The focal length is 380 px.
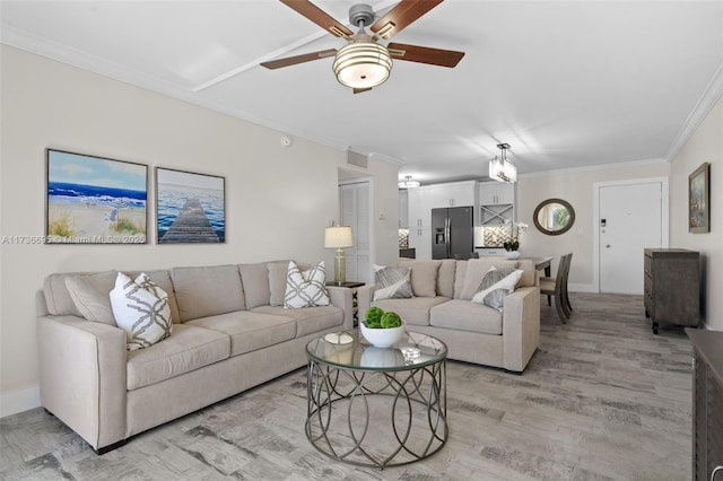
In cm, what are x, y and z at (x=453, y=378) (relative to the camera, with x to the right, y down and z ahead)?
(75, 113, 308)

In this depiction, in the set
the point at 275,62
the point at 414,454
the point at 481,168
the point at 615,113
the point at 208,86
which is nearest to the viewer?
the point at 414,454

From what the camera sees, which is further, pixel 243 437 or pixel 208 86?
pixel 208 86

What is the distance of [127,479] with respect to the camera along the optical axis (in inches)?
71.8

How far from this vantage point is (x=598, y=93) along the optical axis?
354 centimetres

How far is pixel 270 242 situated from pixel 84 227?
1814 millimetres

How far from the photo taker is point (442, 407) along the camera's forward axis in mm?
2545

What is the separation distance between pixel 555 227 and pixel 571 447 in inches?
256

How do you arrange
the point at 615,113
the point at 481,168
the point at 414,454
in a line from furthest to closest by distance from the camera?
the point at 481,168, the point at 615,113, the point at 414,454

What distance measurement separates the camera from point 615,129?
15.6 feet

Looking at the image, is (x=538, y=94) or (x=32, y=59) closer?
(x=32, y=59)

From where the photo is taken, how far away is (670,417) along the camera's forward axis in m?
2.39

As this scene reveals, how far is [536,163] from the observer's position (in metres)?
6.82

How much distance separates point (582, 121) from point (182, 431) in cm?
491

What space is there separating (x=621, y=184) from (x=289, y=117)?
632cm

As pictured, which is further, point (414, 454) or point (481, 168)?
point (481, 168)

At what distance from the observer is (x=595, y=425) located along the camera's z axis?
2301mm

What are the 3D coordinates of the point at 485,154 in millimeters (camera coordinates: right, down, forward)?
(1944, -1358, 5945)

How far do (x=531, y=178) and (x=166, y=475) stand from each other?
798 cm

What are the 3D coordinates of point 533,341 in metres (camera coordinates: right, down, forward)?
(1.60, 0.94, 3.51)

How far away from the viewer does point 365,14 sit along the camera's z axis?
86.2 inches

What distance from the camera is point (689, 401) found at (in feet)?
8.57

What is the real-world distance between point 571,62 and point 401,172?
451 cm
